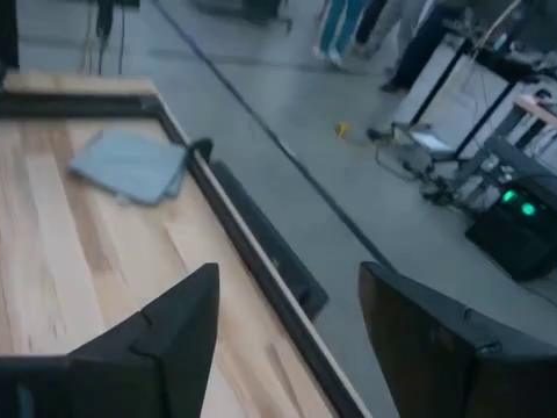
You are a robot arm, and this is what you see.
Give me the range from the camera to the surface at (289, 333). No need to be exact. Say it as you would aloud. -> two feet
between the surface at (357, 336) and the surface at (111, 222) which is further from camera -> the surface at (357, 336)
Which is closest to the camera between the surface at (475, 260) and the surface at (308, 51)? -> the surface at (475, 260)
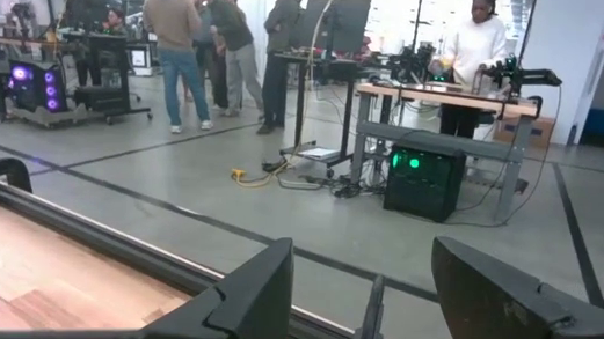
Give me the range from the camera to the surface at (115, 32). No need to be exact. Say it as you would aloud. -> fourteen feet
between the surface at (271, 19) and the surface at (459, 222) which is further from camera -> the surface at (271, 19)
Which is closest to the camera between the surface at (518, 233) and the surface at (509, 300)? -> the surface at (509, 300)
